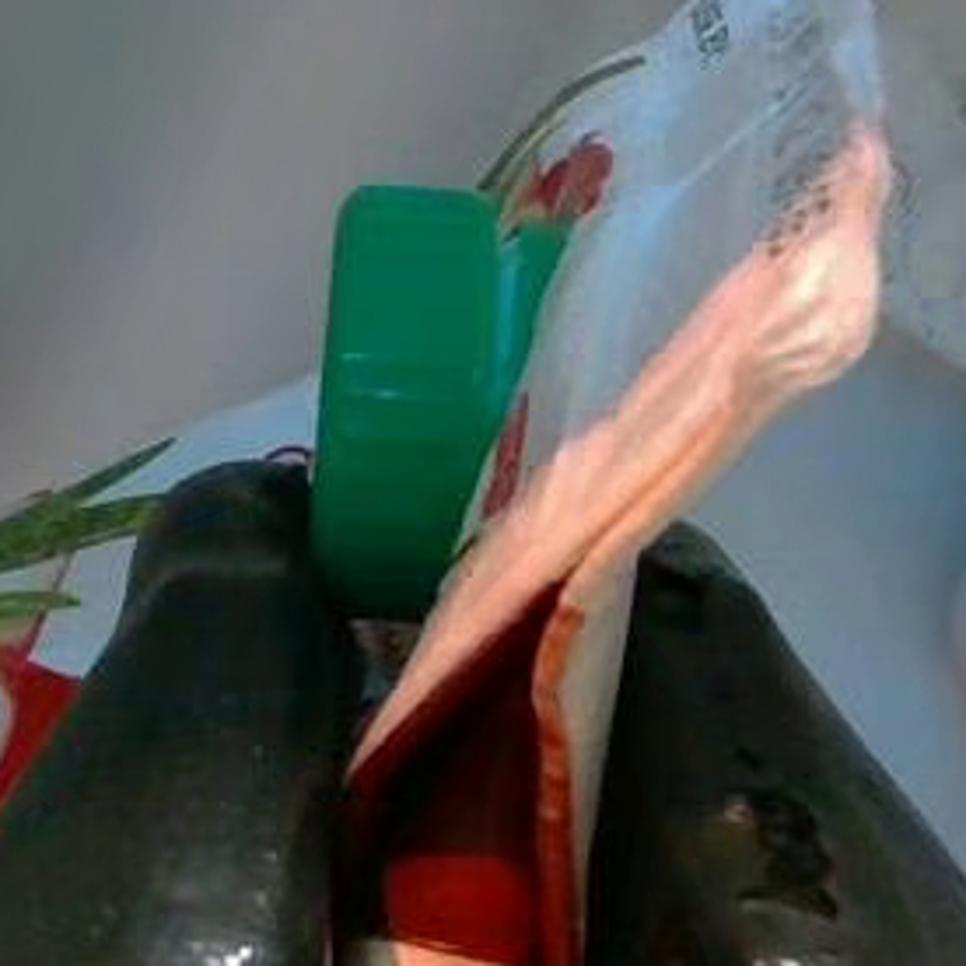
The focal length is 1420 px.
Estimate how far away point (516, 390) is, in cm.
7.7
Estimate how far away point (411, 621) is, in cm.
7.8
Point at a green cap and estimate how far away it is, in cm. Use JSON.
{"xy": [407, 390], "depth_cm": 7.8}
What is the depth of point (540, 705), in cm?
6.3
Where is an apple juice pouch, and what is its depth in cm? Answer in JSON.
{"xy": [589, 586], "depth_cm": 6.3}
